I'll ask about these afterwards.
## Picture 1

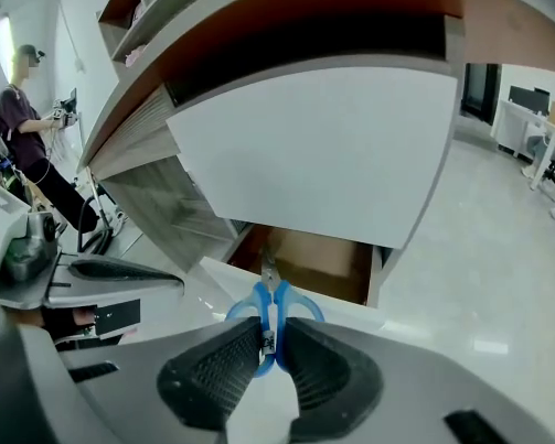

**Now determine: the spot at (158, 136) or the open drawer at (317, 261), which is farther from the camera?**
The open drawer at (317, 261).

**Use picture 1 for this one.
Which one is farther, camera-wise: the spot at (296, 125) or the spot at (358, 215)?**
The spot at (358, 215).

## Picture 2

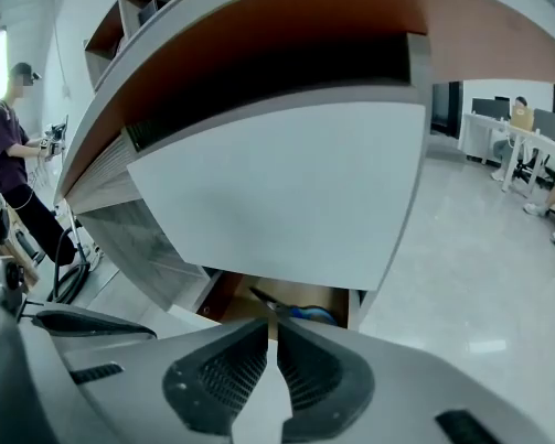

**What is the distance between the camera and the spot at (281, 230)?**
10.5 cm.

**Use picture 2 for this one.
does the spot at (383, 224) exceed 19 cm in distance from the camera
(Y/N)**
N.

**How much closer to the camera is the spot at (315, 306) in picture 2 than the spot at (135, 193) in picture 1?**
35.4 cm.

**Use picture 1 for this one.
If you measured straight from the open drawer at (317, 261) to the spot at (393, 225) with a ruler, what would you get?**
15.6 cm.

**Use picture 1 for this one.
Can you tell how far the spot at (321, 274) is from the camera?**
23.6 cm.

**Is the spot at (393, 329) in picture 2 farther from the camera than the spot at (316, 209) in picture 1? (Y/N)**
Y.

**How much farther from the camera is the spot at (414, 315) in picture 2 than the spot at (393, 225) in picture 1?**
30.7 cm.

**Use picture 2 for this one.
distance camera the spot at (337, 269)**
11.3 cm.

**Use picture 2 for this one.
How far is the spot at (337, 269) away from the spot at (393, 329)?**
54.3 cm.

